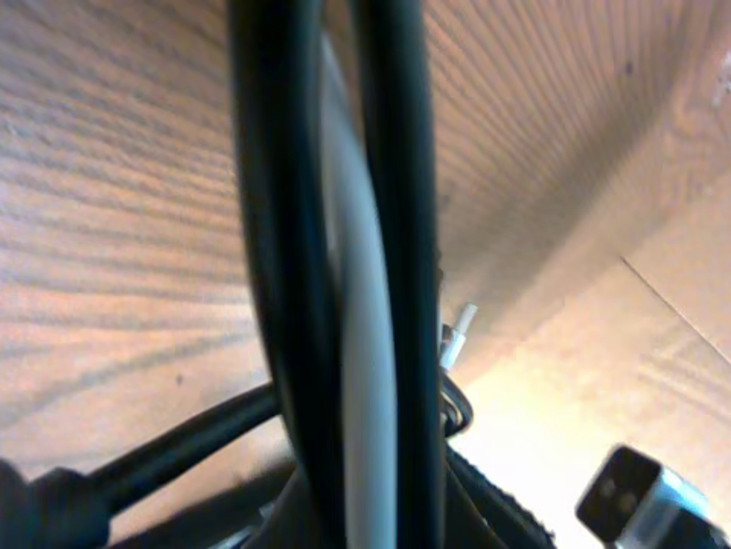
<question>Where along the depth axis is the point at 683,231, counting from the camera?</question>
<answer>0.749 metres, roughly.</answer>
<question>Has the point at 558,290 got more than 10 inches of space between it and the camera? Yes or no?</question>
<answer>Yes.</answer>
